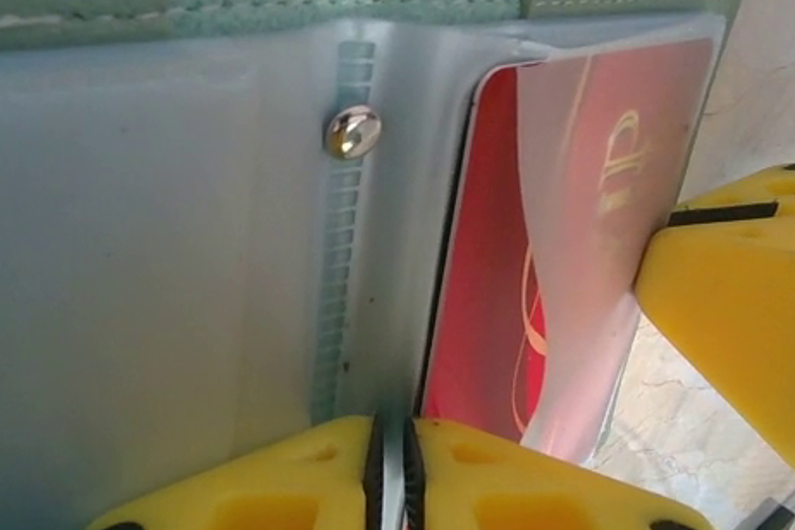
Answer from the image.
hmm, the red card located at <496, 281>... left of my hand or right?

Should be right.

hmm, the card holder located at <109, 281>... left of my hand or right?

Should be left.

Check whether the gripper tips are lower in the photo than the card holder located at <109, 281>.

Yes.

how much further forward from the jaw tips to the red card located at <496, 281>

It's 1.5 centimetres.

